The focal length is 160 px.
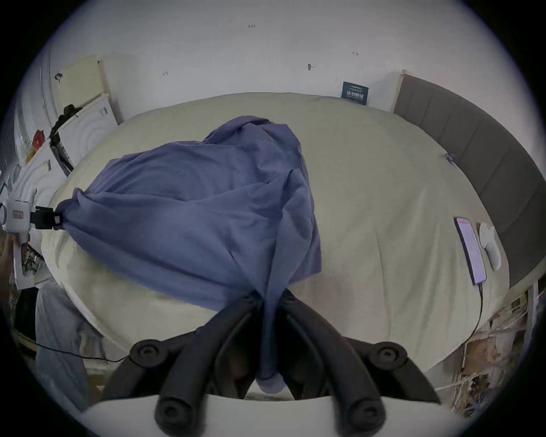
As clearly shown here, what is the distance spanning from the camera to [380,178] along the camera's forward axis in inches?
10.33

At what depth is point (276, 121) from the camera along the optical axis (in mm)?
409

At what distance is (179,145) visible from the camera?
0.270 m

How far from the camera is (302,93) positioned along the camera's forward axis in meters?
0.799

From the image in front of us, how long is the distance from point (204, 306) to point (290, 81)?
1118 millimetres

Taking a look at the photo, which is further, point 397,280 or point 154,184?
point 154,184

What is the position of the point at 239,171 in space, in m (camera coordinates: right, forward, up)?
(-0.052, 0.242, 0.075)

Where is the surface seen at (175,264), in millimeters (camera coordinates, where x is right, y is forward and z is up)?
(-112, 160, -52)

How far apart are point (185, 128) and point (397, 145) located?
25.95 inches

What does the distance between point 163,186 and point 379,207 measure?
0.361 meters

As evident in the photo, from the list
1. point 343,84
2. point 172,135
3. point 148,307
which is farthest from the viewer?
point 343,84

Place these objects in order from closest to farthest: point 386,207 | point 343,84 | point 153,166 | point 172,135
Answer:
1. point 386,207
2. point 153,166
3. point 172,135
4. point 343,84

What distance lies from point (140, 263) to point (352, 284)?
0.260 meters

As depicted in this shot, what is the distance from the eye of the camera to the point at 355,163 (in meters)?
0.288

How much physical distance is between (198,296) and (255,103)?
0.700m

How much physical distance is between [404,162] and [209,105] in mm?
802

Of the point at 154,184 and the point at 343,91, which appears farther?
the point at 343,91

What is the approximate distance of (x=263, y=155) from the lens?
0.244 metres

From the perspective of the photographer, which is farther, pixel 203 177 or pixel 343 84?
pixel 343 84

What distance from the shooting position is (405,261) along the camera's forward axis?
0.554 feet

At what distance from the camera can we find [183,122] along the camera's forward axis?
462mm

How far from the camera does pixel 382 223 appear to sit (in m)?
0.206

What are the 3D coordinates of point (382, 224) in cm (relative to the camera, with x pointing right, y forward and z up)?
(16.2, 20.5, -0.8)
